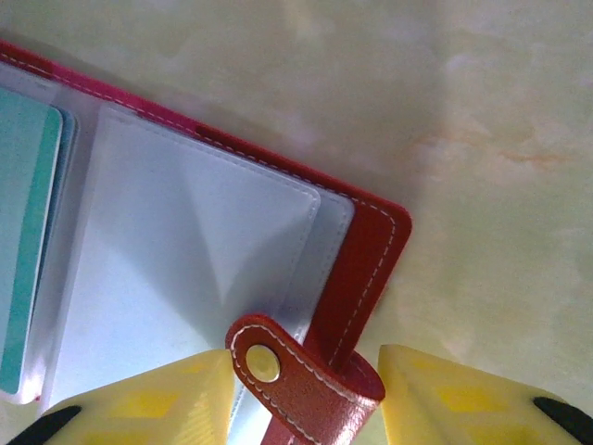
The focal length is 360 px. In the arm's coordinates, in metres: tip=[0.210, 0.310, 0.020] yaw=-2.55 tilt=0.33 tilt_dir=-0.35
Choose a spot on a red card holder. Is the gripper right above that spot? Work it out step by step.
Red card holder: pixel (350, 305)
Spot straight below the gripper: (305, 364)
Error right in the picture ≈ 0.012 m
Error up in the picture ≈ 0.017 m
Picture right, in the arm's axes = (cos(yaw), sin(yaw)) = (cos(-2.55), sin(-2.55)) = (-0.830, -0.558)
Picture up, in the arm's axes = (-sin(yaw), cos(yaw)) = (0.558, -0.830)
Move = error right * picture right + error up * picture up = 0.012 * (-0.830, -0.558) + 0.017 * (0.558, -0.830) = (0.000, -0.021) m
Goal = tip + move = (0.210, 0.310) + (0.000, -0.021) = (0.210, 0.289) m
Length of the move = sqrt(0.000^2 + (-0.021)^2) = 0.021 m
Lined up (within 0.02 m)? 0.021 >= 0.02, so no
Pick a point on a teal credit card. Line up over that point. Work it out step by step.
Teal credit card: pixel (31, 125)
Spot straight below the gripper: (305, 364)
Error right in the picture ≈ -0.066 m
Error up in the picture ≈ 0.062 m
Picture right, in the arm's axes = (cos(yaw), sin(yaw)) = (cos(-2.55), sin(-2.55)) = (-0.830, -0.558)
Picture up, in the arm's axes = (-sin(yaw), cos(yaw)) = (0.558, -0.830)
Move = error right * picture right + error up * picture up = -0.066 * (-0.830, -0.558) + 0.062 * (0.558, -0.830) = (0.089, -0.015) m
Goal = tip + move = (0.210, 0.310) + (0.089, -0.015) = (0.299, 0.295) m
Length of the move = sqrt(0.089^2 + (-0.015)^2) = 0.090 m
Lined up already (within 0.02 m)? 0.090 >= 0.02, so no
